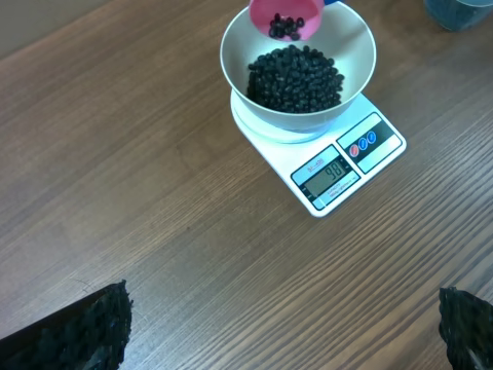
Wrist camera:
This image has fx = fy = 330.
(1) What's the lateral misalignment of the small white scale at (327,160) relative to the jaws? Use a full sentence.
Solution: Measured sideways from the fingers, the position of the small white scale at (327,160) is 4.1 cm to the right.
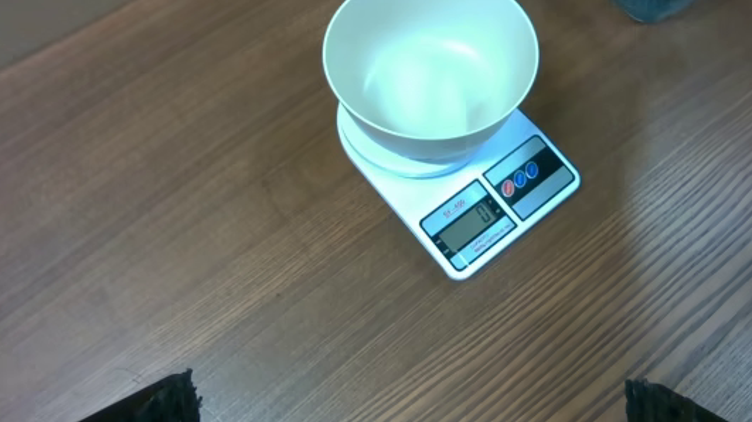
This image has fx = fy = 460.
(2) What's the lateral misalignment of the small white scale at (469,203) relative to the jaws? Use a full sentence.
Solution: Measured sideways from the fingers, the position of the small white scale at (469,203) is 4.1 cm to the right.
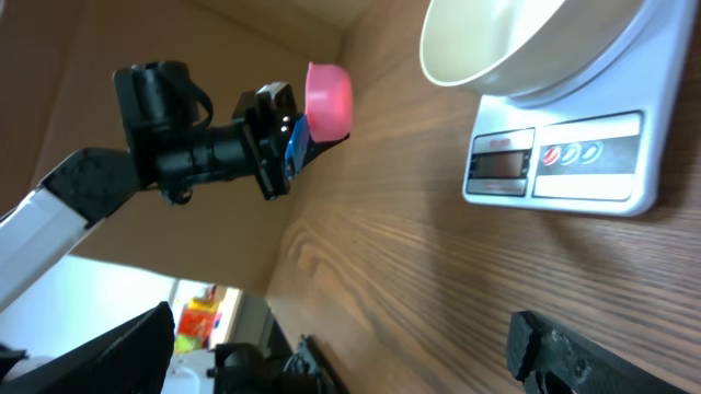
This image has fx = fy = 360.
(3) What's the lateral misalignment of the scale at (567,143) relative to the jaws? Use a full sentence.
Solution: Measured sideways from the fingers, the position of the scale at (567,143) is 15.2 cm to the right.
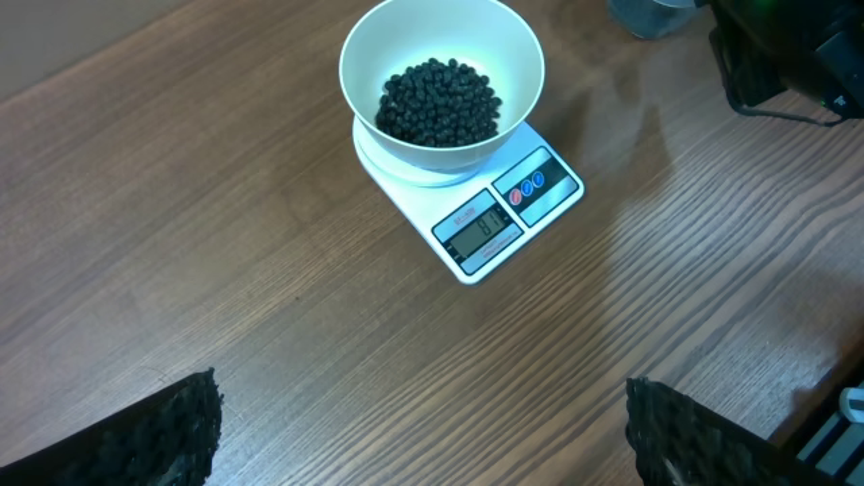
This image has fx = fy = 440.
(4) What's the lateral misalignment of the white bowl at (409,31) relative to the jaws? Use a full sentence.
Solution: Measured sideways from the fingers, the position of the white bowl at (409,31) is 2.1 cm to the left.
